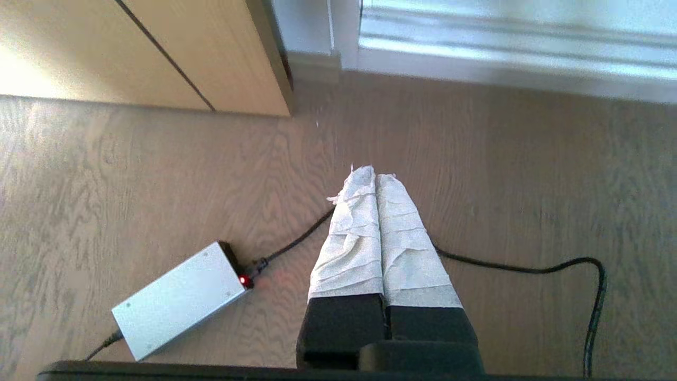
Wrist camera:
**How far apart are the point seen at column 503, row 48 and the silver power adapter seen at column 177, row 299 in real space, point to point? No need to be exact.**
77 cm

**From the spot at pixel column 556, row 169, how far is the spot at pixel column 542, row 198? No need to be exact.**
7 cm

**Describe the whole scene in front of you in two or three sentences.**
I am looking down at a brownish wood-grain floor, with my two tape-wrapped gripper fingers held together near the middle. A silver rectangular box with black cables lies to the left, and a black cable also runs across the floor to the right. At the top there is the corner of a light wooden piece of furniture and, beside it, a bright, pale framed panel that may be a door or window.

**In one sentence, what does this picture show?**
It shows my closed gripper, with its fingers wrapped in pale tape, above a wood-look floor where a silver box with cables attached is lying.

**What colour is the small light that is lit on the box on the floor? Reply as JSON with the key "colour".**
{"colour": "red"}

**How far away does the silver power adapter seen at column 177, row 299 sit from the point where this was shot? No need to be exact.**
59 cm

**Range to the point seen at column 503, row 48? No need to be exact.**
66 cm

